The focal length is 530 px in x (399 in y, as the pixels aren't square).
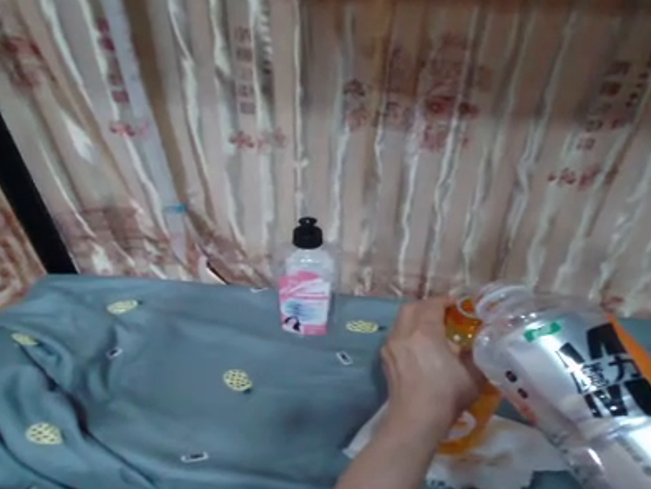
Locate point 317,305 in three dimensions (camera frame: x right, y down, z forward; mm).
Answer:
(-7, 91, 583)

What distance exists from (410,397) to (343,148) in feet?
2.389

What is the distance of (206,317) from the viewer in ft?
2.148

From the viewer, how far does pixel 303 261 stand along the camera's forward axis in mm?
566

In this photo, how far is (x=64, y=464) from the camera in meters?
0.464

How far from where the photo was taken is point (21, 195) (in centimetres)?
66.7

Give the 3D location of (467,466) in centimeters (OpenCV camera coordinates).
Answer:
(13.1, 26.9, 45.6)

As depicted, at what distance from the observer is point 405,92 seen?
0.870 m

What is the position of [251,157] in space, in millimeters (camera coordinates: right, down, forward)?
(-132, -205, 1005)

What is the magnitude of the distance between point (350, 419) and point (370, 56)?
0.702m

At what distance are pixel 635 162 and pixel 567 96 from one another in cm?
21.3

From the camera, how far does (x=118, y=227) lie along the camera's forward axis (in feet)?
4.205

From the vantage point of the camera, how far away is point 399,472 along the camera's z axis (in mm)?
296

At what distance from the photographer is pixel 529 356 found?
27.4 cm

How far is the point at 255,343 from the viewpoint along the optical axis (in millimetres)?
617

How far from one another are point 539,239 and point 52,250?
2.641 ft
